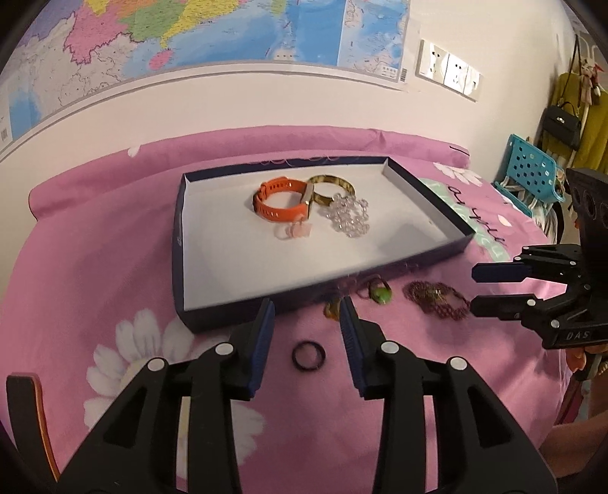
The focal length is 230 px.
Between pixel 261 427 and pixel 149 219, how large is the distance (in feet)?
0.73

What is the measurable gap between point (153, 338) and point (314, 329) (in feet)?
0.39

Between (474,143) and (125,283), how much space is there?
2.719 ft

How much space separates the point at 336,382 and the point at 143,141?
39.8 centimetres

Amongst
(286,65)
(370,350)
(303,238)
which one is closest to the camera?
(370,350)

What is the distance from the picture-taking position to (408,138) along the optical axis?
1.398 ft

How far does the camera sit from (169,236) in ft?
0.66

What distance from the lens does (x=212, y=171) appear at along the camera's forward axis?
250mm

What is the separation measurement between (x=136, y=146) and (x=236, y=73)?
0.618ft

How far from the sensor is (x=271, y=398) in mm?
119

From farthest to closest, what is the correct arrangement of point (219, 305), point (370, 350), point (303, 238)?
point (303, 238)
point (219, 305)
point (370, 350)

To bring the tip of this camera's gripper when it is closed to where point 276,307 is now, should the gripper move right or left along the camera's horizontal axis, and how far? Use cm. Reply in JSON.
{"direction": "left", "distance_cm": 1.9}

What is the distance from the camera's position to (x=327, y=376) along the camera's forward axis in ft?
0.44

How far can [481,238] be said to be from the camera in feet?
0.86

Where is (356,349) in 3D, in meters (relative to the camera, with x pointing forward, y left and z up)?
(0.081, -0.019, -0.039)

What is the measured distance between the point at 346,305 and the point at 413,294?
0.357 feet

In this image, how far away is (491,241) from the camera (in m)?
0.26

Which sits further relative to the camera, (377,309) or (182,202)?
(182,202)

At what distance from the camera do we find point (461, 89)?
1.220 feet

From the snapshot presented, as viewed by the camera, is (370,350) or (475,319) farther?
(475,319)

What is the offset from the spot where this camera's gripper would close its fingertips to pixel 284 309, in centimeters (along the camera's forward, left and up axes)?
(2.6, 1.5, -0.9)

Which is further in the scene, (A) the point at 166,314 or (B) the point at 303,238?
(B) the point at 303,238

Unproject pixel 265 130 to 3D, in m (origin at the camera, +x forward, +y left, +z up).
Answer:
(0.333, 0.063, 0.180)

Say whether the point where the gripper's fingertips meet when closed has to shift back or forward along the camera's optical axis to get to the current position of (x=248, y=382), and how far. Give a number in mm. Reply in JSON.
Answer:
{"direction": "back", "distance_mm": 66}

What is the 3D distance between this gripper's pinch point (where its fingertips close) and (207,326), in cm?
6.9

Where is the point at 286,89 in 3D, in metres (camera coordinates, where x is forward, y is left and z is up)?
(0.307, 0.030, 0.244)

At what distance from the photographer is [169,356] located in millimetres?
125
